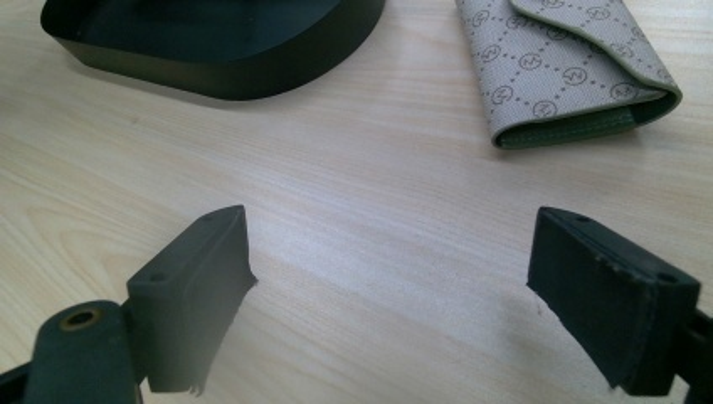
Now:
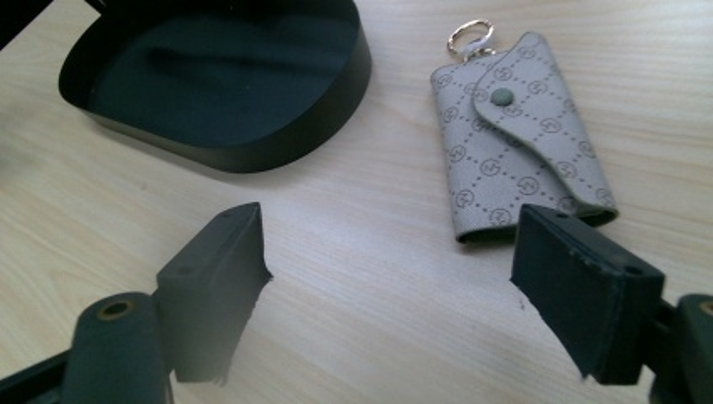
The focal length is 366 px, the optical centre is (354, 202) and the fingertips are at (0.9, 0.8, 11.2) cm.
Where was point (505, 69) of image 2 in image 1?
out of view
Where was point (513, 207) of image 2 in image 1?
[559, 100]
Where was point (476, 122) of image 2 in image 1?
[512, 19]
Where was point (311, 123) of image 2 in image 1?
[322, 37]
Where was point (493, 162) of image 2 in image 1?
[533, 56]
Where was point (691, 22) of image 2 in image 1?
out of view
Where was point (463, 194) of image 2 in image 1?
[500, 91]
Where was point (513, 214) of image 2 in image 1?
[559, 107]
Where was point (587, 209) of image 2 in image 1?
[647, 93]
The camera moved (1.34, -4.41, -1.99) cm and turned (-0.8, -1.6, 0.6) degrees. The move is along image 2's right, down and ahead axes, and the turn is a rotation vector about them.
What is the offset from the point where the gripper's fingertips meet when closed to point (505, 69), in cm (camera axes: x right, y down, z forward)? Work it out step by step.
Same point in image 1: out of view, so can't triangulate
Estimated depth ≈ 18.0 cm
Right of the camera = (x - centre x) * depth / focal length = (505 - 354) * 18.0 / 366 = 7.4 cm
Down from the camera = (y - centre y) * depth / focal length = (69 - 202) * 18.0 / 366 = -6.5 cm
From the fingertips = (right, down, depth) - fingertips = (7.4, -6.5, 18.0) - (0.9, 0.8, 11.2) = (6.5, -7.3, 6.8) cm
Would closing now pinch that exact spot? no
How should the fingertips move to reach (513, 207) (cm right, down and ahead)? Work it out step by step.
Same point in image 1: (559, 100)
Lens distortion: small
Without the rotation = (559, 100) rotated by (0.8, 1.6, -0.6) degrees = (572, 91)
Disparity in y = 91 - 207 = -116 px
Pixels from centre = 91 - 202 = -111 px
Depth = (focal length * move down - pixels from centre * move ahead) / disparity = (366 * (-4.41) - (-111) * (-1.99)) / (-116) = (-1614.06 - 220.89) / (-116) = -1834.95 / (-116) = 15.8 cm
Right of the camera = (x - centre x) * depth / focal length = (513 - 354) * 15.8 / 366 = 6.9 cm
Down from the camera = (y - centre y) * depth / focal length = (207 - 202) * 15.8 / 366 = 0.2 cm
From the fingertips = (right, down, depth) - fingertips = (6.9, 0.2, 15.8) - (0.9, 0.8, 11.2) = (6.0, -0.6, 4.6) cm
Would closing now pinch that exact spot? no
